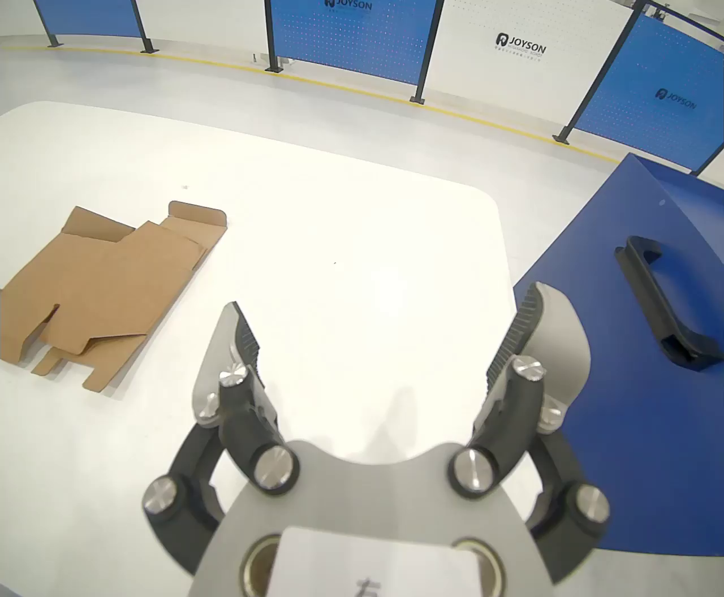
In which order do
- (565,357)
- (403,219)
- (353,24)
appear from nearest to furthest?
1. (565,357)
2. (403,219)
3. (353,24)

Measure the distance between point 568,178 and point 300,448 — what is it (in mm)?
2788

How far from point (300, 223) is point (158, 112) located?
2.449 meters

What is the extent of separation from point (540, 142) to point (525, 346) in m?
3.178

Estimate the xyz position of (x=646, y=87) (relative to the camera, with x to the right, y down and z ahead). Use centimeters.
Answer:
(229.5, -160.8, 205.3)

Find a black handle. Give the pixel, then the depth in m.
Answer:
(662,302), 0.224 m

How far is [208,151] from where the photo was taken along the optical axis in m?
0.444

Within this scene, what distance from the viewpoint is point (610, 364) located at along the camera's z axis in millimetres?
260

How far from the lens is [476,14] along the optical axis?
6.702ft

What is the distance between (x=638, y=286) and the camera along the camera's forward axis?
9.82 inches

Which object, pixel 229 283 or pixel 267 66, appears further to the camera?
pixel 267 66

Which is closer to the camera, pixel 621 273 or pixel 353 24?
pixel 621 273

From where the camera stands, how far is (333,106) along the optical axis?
2.325 m

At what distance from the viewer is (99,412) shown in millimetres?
197

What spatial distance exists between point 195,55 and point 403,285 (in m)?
3.883

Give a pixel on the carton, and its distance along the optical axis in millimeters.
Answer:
(108, 282), 260 millimeters

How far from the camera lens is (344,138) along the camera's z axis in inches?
79.04

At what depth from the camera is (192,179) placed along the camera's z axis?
0.392 meters

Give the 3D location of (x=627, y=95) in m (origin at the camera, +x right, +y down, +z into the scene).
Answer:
(2.189, -1.578, 2.141)
